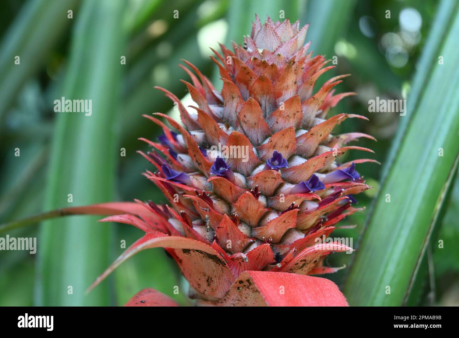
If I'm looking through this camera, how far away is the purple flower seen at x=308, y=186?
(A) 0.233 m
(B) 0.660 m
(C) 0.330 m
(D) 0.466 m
A
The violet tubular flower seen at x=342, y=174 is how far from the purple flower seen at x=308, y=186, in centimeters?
1.9 cm.
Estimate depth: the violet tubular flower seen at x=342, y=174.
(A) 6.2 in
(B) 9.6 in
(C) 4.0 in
B
